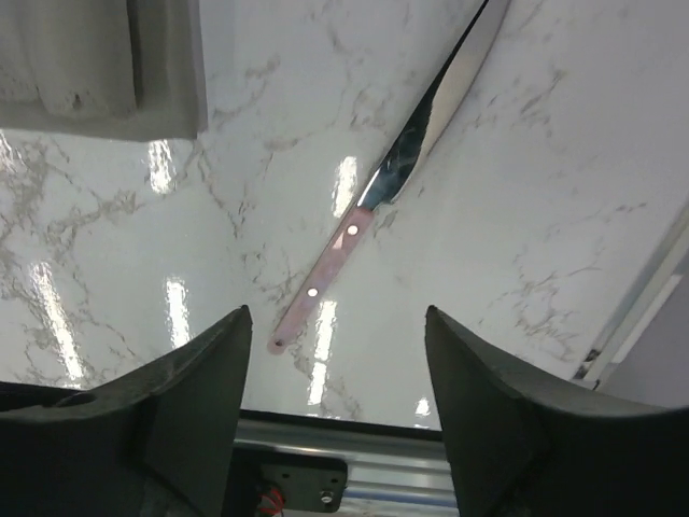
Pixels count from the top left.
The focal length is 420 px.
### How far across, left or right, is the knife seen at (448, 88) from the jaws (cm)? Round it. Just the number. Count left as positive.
-5

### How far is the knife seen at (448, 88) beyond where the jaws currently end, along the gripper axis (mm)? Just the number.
94

